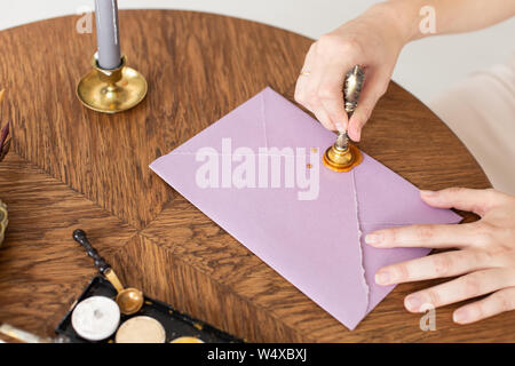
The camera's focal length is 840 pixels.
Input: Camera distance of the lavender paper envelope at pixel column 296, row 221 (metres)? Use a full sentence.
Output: The lavender paper envelope at pixel column 296, row 221 has a depth from the camera of 0.653 metres.
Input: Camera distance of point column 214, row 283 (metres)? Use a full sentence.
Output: Point column 214, row 283 has a depth from the camera of 0.621 metres.
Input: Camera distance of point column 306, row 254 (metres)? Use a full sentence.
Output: Point column 306, row 254 has a depth from the camera of 0.636 metres.
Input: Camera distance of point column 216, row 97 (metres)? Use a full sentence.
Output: Point column 216, row 97 has a depth from the camera of 0.735 metres.
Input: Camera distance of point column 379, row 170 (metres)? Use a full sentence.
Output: Point column 379, row 170 has a depth from the camera of 0.695 metres.
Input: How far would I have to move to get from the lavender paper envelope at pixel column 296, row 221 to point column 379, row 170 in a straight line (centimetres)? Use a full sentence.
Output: The segment joining the lavender paper envelope at pixel column 296, row 221 and point column 379, row 170 has a length of 9.1 centimetres.
